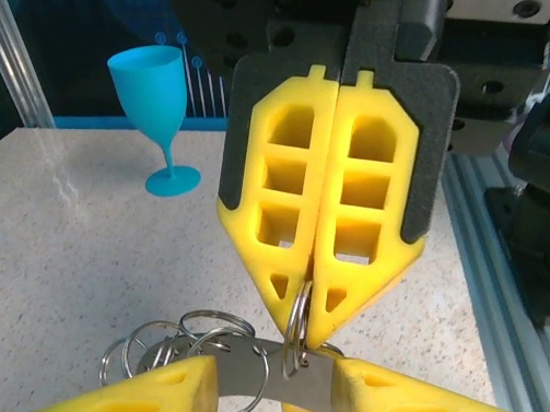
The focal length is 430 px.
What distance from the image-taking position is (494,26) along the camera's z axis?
0.115 meters

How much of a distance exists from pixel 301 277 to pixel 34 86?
829 mm

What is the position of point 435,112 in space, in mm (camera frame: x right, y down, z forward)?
(35, -20, 94)

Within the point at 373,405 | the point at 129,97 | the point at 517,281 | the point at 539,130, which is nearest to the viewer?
the point at 373,405

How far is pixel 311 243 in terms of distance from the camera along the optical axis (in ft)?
0.328

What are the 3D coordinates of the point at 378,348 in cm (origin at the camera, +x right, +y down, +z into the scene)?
(8.6, 11.7, 34.7)

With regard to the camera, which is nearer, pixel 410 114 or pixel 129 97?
pixel 410 114

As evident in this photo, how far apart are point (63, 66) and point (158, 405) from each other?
0.816m

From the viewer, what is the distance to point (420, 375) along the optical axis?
32.5 cm

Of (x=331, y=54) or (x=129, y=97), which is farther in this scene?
(x=129, y=97)

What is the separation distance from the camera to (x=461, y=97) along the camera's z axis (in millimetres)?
131

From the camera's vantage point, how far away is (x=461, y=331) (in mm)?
355

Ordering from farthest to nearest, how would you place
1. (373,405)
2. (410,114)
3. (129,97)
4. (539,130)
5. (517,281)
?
(129,97) → (517,281) → (539,130) → (410,114) → (373,405)

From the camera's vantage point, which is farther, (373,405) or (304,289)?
(304,289)

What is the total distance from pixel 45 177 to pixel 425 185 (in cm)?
63.2

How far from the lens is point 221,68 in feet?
0.453

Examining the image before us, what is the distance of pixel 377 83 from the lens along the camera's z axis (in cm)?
9.7

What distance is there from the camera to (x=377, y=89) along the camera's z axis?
0.097 meters

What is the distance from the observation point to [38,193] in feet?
1.883

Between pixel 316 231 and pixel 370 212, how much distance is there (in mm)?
13

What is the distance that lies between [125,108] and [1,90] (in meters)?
0.396

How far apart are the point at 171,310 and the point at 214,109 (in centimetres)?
44.5

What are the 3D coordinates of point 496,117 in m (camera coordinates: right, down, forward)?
(0.068, -0.027, 0.133)
